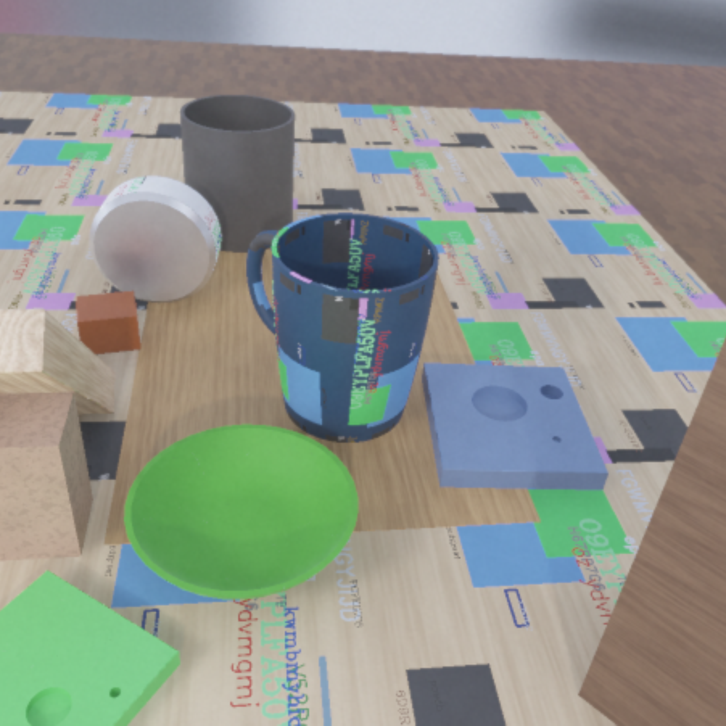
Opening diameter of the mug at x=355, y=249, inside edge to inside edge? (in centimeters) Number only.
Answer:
8
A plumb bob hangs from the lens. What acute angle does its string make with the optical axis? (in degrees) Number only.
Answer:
54
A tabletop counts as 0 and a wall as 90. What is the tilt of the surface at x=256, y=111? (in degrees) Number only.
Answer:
90
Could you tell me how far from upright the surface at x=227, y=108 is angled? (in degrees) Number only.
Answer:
0
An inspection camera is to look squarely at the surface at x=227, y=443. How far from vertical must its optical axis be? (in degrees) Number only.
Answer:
57
